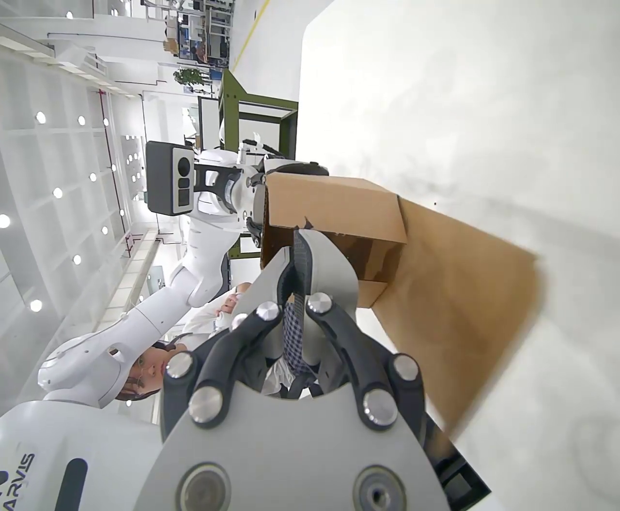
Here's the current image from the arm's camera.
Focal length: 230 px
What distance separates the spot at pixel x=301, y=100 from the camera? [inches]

about 23.1 inches

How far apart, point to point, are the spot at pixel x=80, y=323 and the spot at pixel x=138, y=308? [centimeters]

about 524.0 centimeters

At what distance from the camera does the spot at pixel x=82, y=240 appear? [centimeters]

about 421.2 centimeters

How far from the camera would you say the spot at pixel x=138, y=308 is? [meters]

about 0.475 meters

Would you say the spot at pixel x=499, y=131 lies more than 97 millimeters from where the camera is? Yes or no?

yes

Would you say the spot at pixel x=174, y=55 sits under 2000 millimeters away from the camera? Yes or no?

no

